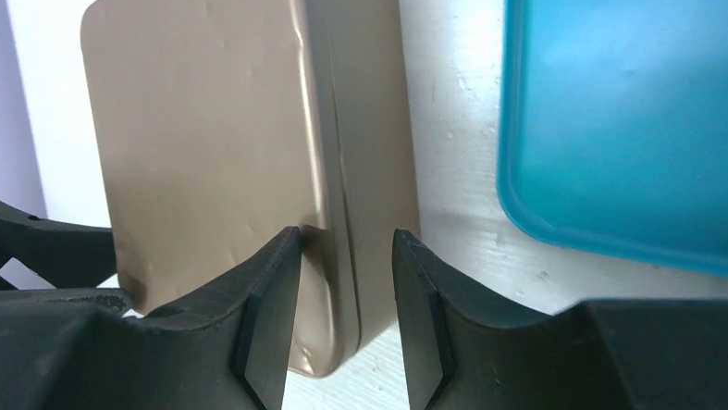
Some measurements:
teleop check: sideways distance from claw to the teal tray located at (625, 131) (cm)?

9.6 cm to the right

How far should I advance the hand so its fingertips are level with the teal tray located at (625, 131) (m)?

0.019 m

